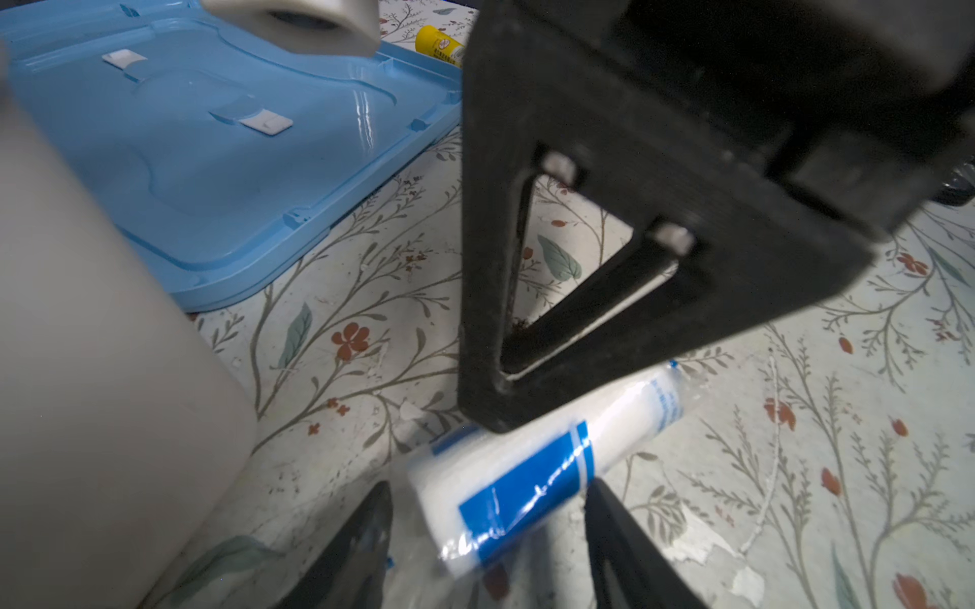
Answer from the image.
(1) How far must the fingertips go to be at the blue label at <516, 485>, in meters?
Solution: Around 0.012 m, I'd say.
